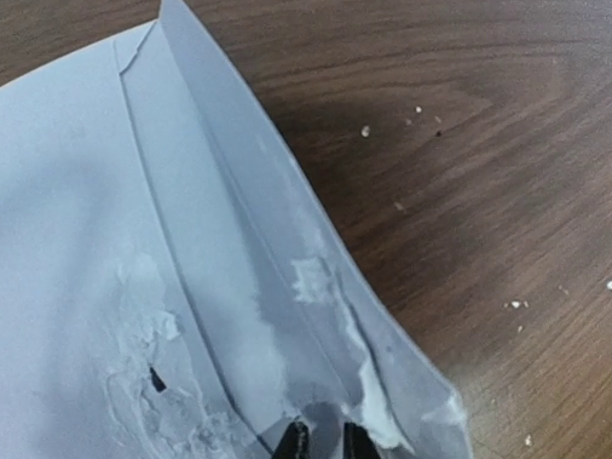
Prompt: How far does the spot at [572, 35] lie from the point of view of this shot in centimeters? No need to be exact.
Response: 16 cm

Prompt: How far into the scene is the spot at [45, 182], counting from the camera in centimeters? No need to be exact.
Response: 9 cm

Prompt: Tell me the distance from the camera to the spot at [348, 436]. [centimeters] No need to be exact.
Response: 8 cm

